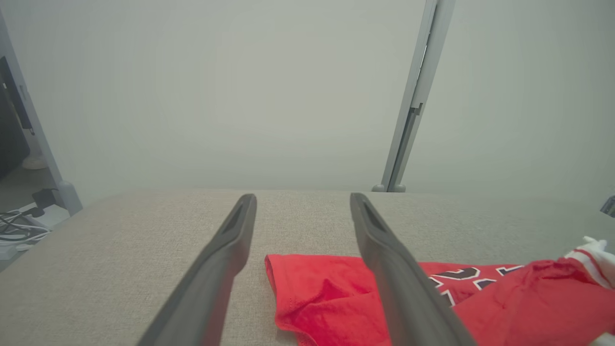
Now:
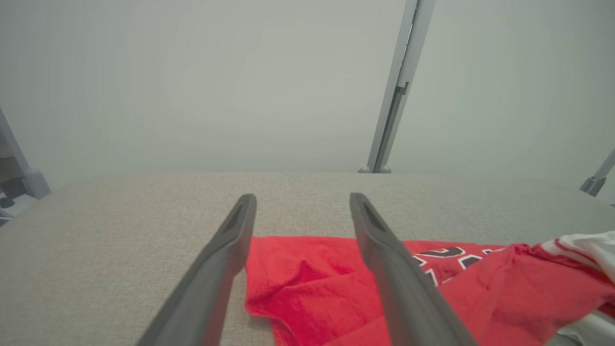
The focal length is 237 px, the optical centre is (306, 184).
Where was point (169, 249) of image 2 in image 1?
hidden
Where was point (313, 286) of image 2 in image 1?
[336, 304]
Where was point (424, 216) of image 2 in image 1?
[439, 237]
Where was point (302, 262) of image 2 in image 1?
[325, 281]
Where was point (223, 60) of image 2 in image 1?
[246, 84]
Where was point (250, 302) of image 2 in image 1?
[279, 316]
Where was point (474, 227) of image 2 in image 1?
[490, 249]
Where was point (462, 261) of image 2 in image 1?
[478, 283]
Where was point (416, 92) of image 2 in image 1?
[430, 112]
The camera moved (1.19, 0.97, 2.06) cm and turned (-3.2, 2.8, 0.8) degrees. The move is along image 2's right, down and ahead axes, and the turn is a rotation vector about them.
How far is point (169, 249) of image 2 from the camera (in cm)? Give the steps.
In image 1: hidden, so can't triangulate
Estimated depth ~ 24.8 cm
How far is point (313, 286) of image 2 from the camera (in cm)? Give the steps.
In image 1: (336, 304)
Lens distortion: small
Without the rotation = (336, 304) rotated by (3.2, -2.8, -0.8) degrees = (325, 287)
Disparity in x = 325 - 313 = 12 px
Pixels from centre = 325 - 306 = 19 px
Depth = (focal length * move right - pixels from centre * move ahead) / disparity = (237 * 1.19 - 19 * 2.06) / 12 = (282.03 - 39.14) / 12 = 242.89 / 12 = 20.2 cm
